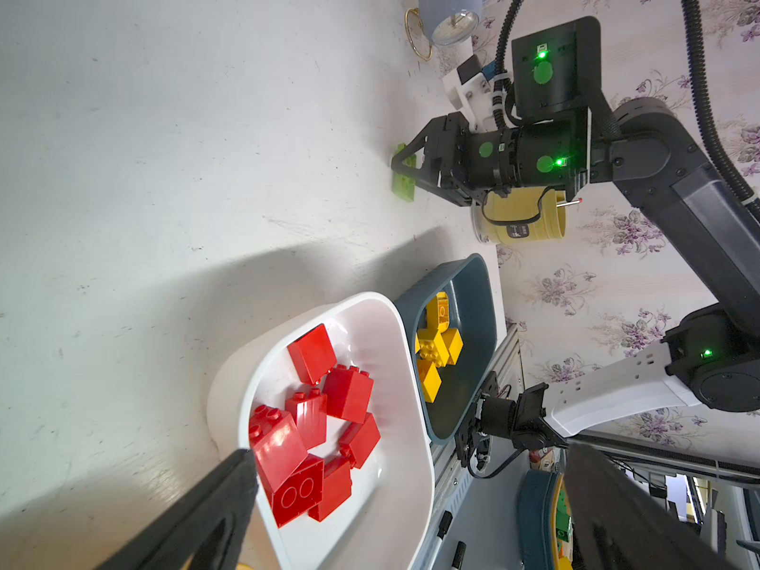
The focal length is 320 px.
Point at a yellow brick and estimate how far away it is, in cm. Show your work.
Location: (428, 373)
Edges: (426, 360), (435, 399)
Size in pixels = √((435 − 426)² + (399 − 360)²) = 40 px
True size ≈ 4.9 cm
Depth = focal length × true size / size in pixels = 320 × 4.9 / 40 = 39.2 cm
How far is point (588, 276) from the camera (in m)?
0.76
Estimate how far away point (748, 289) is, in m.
0.30
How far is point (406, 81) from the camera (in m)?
0.45
